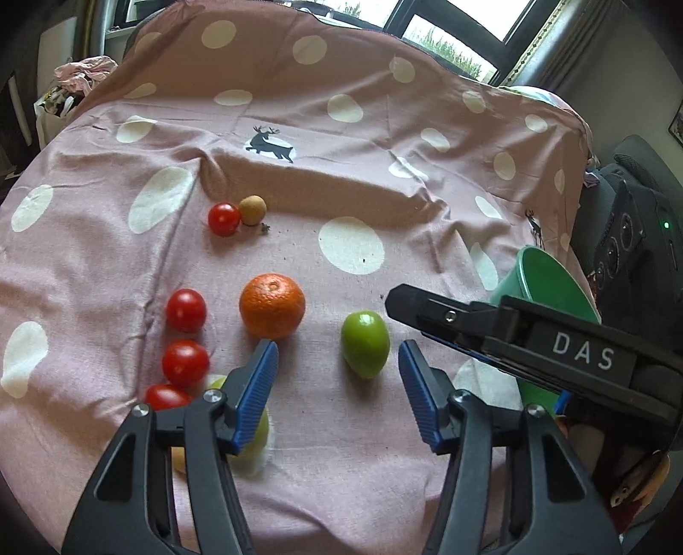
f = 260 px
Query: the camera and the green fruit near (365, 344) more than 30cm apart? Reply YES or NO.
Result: NO
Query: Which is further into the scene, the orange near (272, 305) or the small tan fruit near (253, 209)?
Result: It would be the small tan fruit.
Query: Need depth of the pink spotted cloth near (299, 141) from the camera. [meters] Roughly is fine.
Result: Around 0.32m.
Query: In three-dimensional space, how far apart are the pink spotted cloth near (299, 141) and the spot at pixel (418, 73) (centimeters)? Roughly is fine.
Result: 36cm or so.
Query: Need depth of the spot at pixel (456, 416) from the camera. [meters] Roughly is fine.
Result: Close to 0.07m.
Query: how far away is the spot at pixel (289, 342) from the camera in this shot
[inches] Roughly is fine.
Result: It's about 7in away.
